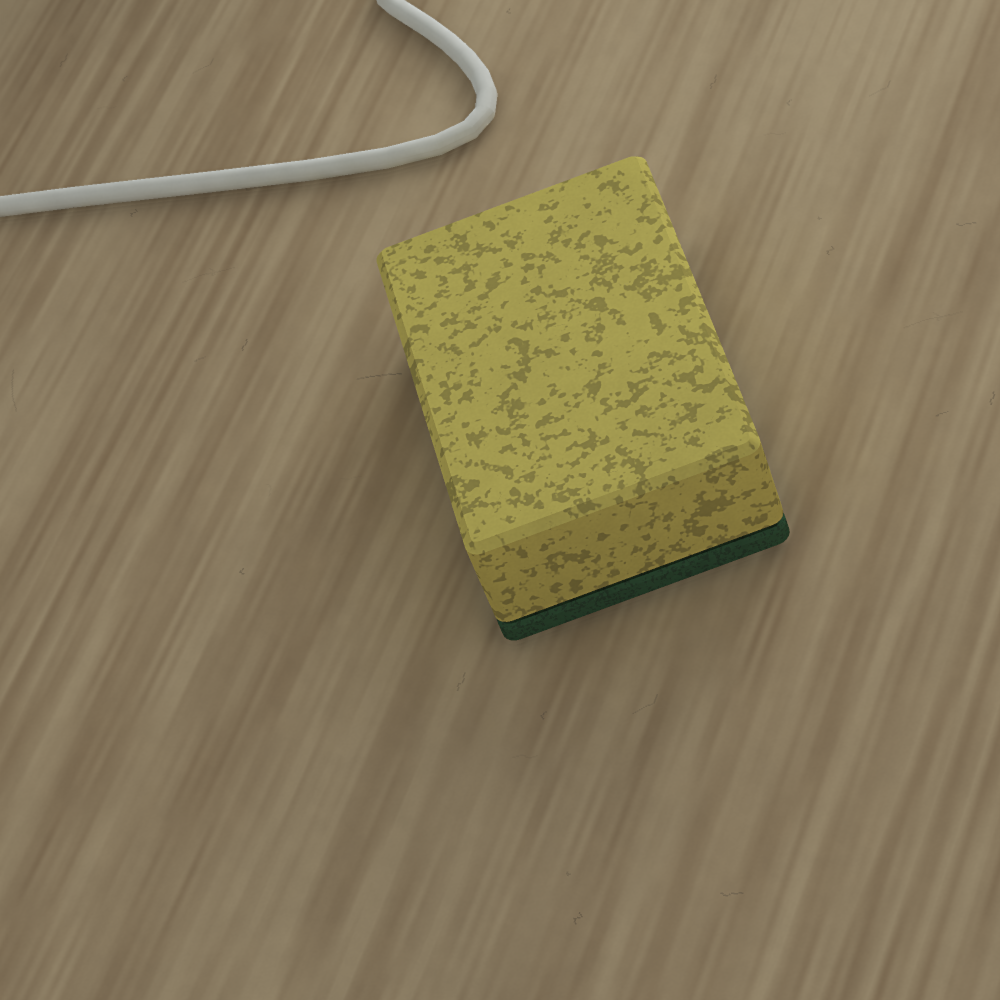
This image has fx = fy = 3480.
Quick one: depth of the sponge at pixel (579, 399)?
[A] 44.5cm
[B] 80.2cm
[B]

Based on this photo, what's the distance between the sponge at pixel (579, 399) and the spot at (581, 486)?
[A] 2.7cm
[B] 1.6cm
[A]

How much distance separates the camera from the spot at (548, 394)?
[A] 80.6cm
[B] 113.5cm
[A]

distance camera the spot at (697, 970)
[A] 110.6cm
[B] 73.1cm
[B]

